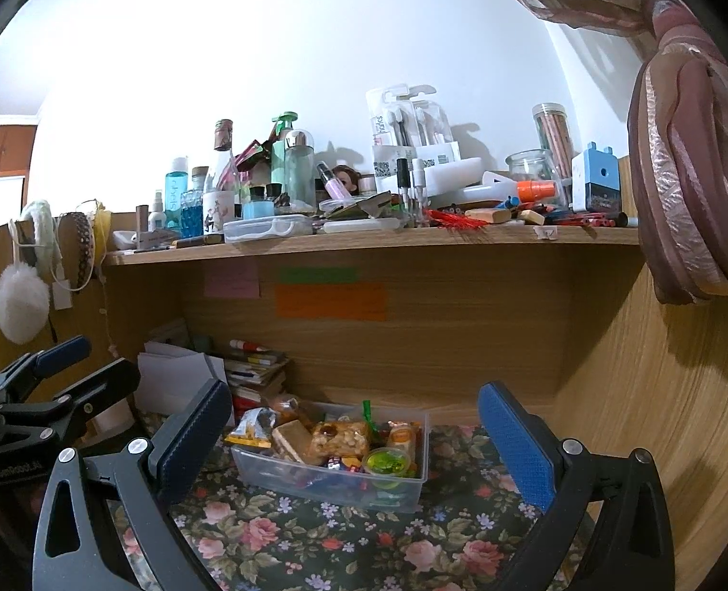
Between point (345, 425) and point (416, 178), the object deeper in the scene is point (345, 425).
Of point (532, 511) and point (370, 167), the lower depth value goes to point (532, 511).
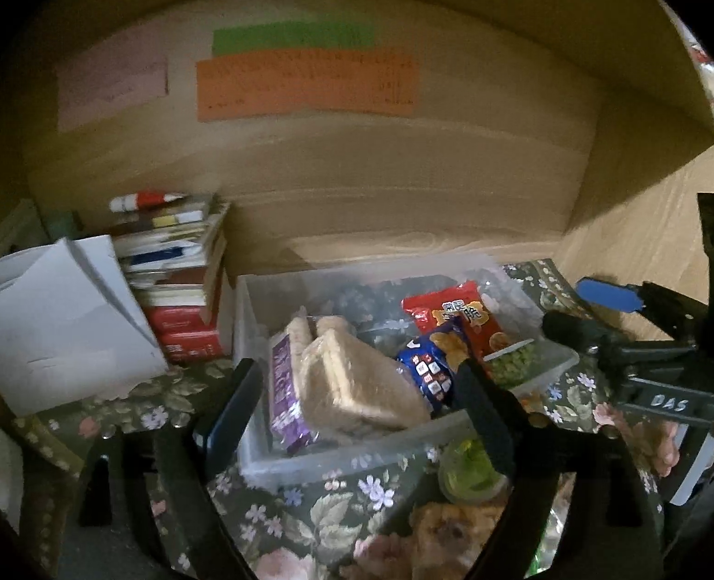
Between point (364, 372) and point (475, 104), the object deeper in the scene is point (475, 104).
Of point (591, 316) and point (577, 403), the lower depth value goes to point (577, 403).
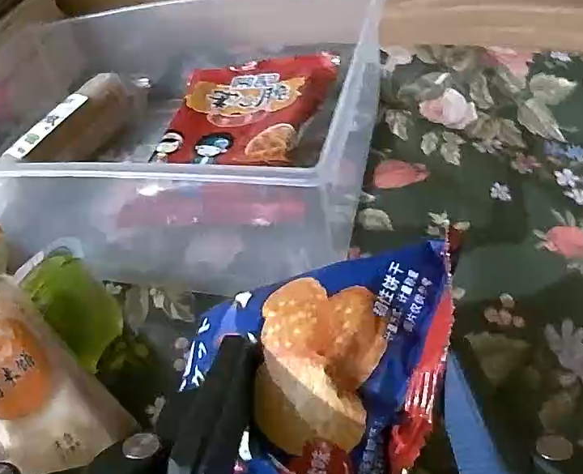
Between point (82, 387) and point (324, 320), the object deeper in the scene is point (82, 387).
Of point (478, 425) and point (548, 80), the lower depth value goes to point (478, 425).
